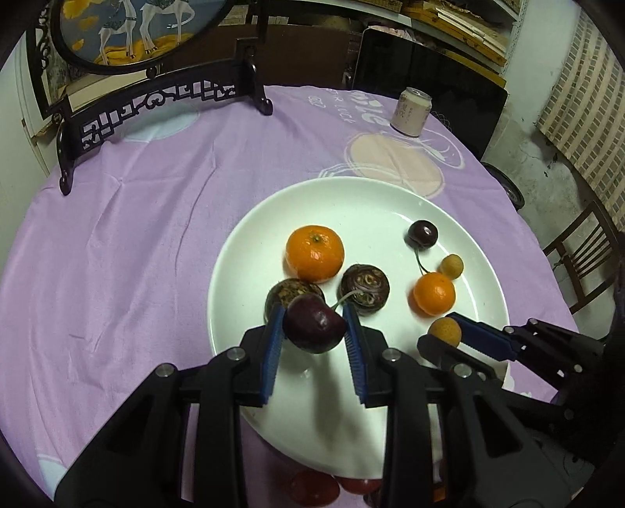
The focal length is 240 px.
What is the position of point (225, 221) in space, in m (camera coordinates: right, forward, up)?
(-0.083, 0.219, 0.025)

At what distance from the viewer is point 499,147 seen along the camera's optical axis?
3.663 ft

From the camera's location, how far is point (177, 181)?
24.4cm

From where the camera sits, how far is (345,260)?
0.685 ft

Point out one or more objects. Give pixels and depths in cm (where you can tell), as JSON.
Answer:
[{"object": "chair", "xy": [582, 250]}, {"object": "purple cloth", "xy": [116, 234], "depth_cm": 18.7}, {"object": "dark carved screen stand", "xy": [156, 102], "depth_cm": 28.4}, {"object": "dark red cherry", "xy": [314, 328], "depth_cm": 10.3}, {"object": "pale can", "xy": [410, 111], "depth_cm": 36.6}, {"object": "white plate", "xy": [250, 250], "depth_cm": 17.8}]

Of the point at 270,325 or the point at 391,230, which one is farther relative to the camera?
the point at 391,230

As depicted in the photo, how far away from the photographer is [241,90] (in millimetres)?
373

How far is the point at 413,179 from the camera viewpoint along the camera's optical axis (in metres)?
0.31

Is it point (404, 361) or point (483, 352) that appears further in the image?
point (483, 352)

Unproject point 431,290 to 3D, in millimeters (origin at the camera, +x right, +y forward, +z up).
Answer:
(95, 172, -34)

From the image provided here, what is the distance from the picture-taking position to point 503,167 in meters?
1.13

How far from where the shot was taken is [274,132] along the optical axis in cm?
33.3

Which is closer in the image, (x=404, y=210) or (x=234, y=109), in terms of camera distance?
(x=404, y=210)

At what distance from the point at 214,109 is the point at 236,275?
36.9 cm

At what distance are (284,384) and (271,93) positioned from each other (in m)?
0.51

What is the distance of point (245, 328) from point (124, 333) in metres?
0.10

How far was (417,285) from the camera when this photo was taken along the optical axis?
18.2cm

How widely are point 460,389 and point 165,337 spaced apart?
0.18 metres
